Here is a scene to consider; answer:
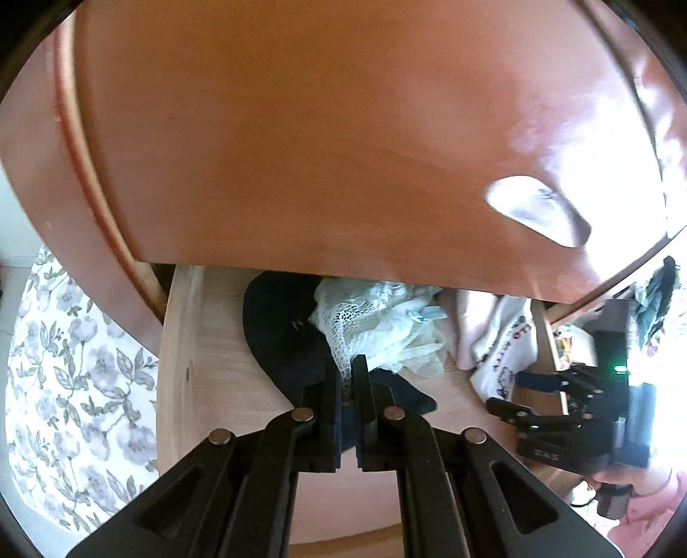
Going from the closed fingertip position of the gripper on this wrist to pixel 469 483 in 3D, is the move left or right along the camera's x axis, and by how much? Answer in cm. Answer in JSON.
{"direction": "right", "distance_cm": 3.3}

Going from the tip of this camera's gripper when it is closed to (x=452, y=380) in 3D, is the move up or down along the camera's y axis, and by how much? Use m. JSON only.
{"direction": "down", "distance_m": 0.050}

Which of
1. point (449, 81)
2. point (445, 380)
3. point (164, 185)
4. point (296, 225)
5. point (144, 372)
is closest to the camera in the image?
point (449, 81)

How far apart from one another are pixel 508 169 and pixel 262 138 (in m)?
0.081

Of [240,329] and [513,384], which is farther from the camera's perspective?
[513,384]

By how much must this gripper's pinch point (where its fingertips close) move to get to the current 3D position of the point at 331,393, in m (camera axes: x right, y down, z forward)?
(-0.004, 0.001, -0.038)

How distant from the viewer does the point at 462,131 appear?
0.200 ft

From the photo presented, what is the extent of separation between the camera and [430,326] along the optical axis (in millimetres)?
222

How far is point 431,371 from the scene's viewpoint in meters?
0.224

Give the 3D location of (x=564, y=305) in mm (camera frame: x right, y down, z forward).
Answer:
(256, 12, 223)

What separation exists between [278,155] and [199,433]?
7.05 inches

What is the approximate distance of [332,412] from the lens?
82 millimetres

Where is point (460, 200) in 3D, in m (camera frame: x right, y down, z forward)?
(0.044, -0.035, 0.087)

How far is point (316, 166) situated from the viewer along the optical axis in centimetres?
7.2

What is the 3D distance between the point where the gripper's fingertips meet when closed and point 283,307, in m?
0.082

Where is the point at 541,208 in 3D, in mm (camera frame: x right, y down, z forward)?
(89, -39, 89)

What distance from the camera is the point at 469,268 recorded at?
5.16 inches

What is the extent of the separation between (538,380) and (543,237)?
7.15 inches

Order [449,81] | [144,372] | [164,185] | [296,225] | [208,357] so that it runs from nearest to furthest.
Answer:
[449,81] → [164,185] → [296,225] → [208,357] → [144,372]

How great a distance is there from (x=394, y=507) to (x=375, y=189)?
9.07 inches

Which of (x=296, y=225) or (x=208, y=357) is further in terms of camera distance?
(x=208, y=357)

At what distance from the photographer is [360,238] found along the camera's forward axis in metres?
0.104

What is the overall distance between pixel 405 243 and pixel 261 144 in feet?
0.232

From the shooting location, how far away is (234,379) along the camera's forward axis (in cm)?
17.5

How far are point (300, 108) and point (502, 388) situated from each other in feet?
0.976

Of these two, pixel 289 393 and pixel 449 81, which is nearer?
pixel 449 81

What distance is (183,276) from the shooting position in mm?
137
